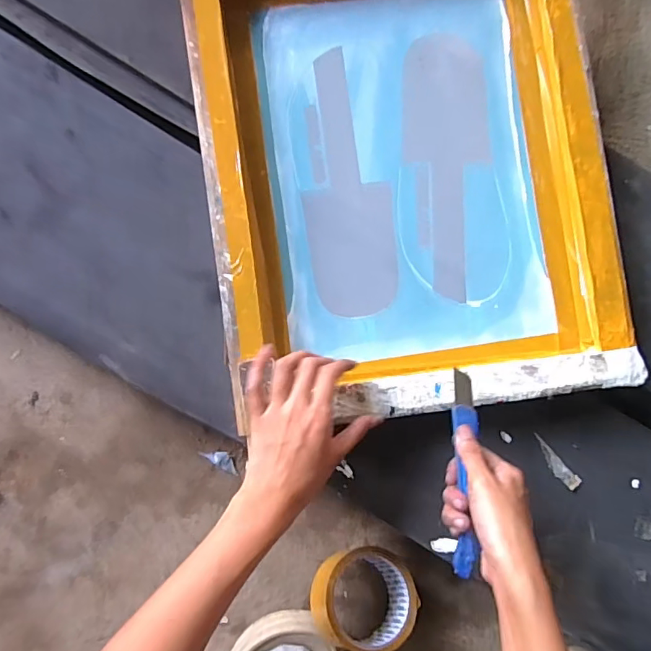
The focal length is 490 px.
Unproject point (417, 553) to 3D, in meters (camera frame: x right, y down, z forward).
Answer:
(0.099, 0.246, 0.506)

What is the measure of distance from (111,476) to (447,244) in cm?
41.9

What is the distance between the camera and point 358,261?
48.8 centimetres

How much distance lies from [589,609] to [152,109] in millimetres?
650

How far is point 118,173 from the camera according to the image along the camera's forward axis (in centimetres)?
50.4

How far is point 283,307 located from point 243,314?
1.92 inches

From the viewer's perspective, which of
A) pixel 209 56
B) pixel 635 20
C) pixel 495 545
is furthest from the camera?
pixel 635 20

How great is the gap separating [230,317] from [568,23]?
0.421 meters

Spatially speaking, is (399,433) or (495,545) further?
(399,433)

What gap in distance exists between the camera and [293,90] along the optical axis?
505mm

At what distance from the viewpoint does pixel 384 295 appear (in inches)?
19.07

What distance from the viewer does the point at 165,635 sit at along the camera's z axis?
0.304 metres

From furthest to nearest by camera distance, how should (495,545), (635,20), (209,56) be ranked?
(635,20), (209,56), (495,545)

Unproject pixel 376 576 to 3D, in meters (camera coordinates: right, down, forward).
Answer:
(0.055, 0.267, 0.498)

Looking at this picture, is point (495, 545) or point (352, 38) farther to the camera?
point (352, 38)

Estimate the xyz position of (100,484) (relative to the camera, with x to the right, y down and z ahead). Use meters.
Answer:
(-0.234, 0.169, 0.506)

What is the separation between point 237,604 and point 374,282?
361 mm

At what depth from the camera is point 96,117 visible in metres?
0.506

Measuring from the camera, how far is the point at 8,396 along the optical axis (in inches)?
20.21

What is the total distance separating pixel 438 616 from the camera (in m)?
0.499

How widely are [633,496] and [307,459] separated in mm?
337

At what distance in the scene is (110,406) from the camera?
51.7cm

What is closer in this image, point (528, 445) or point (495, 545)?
point (495, 545)
